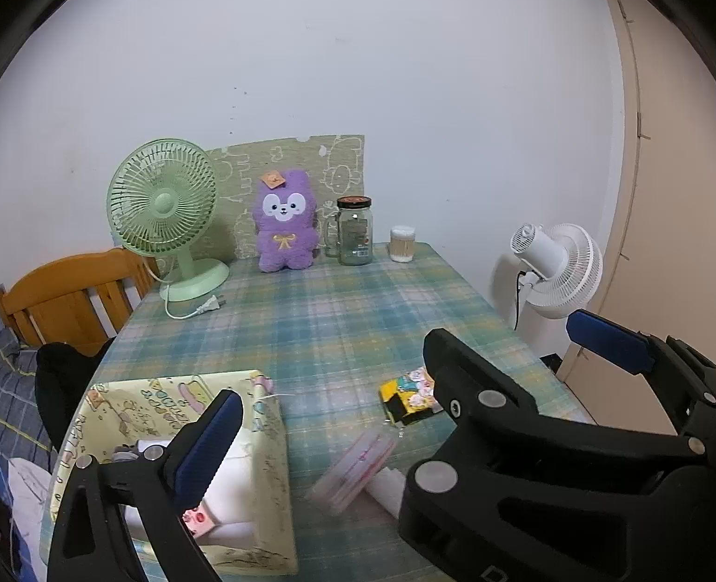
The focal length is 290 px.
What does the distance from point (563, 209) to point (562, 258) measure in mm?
306

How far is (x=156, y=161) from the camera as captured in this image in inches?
13.97

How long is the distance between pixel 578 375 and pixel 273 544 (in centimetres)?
150.0

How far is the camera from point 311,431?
0.273 metres

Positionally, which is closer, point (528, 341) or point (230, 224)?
point (230, 224)

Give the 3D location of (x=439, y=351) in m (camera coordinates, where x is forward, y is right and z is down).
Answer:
(0.096, 0.029, 0.021)

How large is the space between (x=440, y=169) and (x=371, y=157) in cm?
18.3

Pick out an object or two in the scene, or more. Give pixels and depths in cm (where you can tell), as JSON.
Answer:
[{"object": "glass jar", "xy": [354, 230]}, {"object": "cotton swab tub", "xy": [402, 244], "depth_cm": 61.9}, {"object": "wooden headboard", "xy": [70, 293]}, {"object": "pale yellow storage box", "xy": [270, 457], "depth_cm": 16.3}, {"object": "green desk fan", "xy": [167, 219], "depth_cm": 40.1}, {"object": "pink striped packet", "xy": [353, 466], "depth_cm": 21.2}]

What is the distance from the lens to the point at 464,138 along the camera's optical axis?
63.4 centimetres

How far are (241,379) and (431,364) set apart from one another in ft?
0.570

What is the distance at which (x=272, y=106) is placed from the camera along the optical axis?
0.521 metres

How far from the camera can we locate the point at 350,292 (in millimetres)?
520

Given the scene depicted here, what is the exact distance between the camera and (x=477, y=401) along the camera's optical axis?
61 millimetres

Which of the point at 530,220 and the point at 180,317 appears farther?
the point at 530,220

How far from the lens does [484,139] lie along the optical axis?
0.642m

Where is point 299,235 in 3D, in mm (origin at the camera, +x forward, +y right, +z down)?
(582, -122, -116)

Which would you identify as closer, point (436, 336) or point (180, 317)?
point (436, 336)

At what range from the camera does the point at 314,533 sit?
0.176 meters
